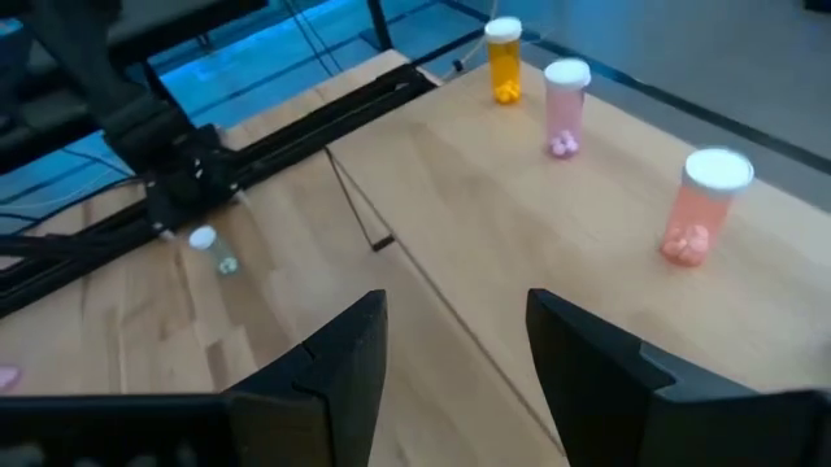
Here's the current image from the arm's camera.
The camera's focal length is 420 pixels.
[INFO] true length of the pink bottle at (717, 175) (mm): 63
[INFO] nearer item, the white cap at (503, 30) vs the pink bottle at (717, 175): pink bottle
